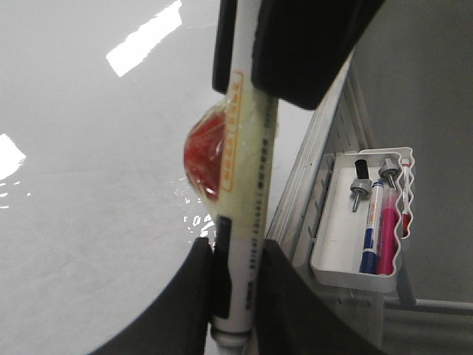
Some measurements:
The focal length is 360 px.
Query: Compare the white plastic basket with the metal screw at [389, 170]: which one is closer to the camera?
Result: The nearer one is the white plastic basket.
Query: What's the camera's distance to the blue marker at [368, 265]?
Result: It's roughly 15.4 inches from the lens.
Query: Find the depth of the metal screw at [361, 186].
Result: 19.3 inches.
